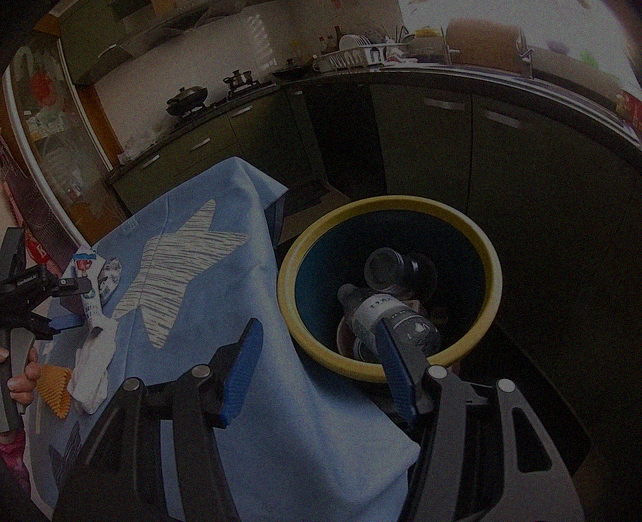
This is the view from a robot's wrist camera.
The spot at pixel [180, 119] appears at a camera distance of 51.5 inches.
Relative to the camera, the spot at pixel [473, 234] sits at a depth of 9.3 inches.
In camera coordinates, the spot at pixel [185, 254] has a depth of 10.6 inches.
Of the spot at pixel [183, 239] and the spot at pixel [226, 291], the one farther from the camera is the spot at pixel [183, 239].
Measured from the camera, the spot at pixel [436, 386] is 2.7 inches away.
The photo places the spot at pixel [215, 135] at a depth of 50.5 inches.
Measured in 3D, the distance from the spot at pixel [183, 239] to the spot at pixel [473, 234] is 14.3 inches.
